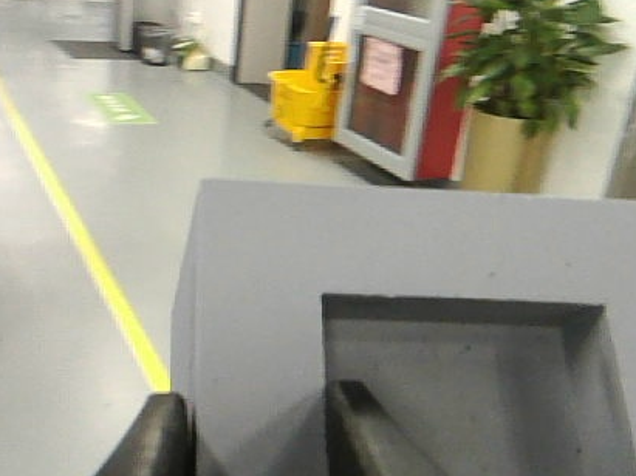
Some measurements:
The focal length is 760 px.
**Question:** Depth estimate for the spot at pixel (x=556, y=333), please. I need it in mm. Just the number.
**Answer:** 142

**Question:** Depth estimate for the spot at pixel (x=362, y=357), please. I need it in mm. Just the number.
**Answer:** 132

**Question:** Depth estimate for the spot at pixel (x=228, y=292), please. I need it in mm. Just the number.
**Answer:** 121

**Question:** Depth estimate for the spot at pixel (x=593, y=101), please. I need it in mm. Just the number.
**Answer:** 2831

**Question:** Depth estimate for the spot at pixel (x=590, y=138), please. I need it in mm. Just the number.
**Answer:** 2847

**Question:** Depth estimate for the spot at pixel (x=27, y=461), please. I need it in mm. Just the number.
**Answer:** 1581

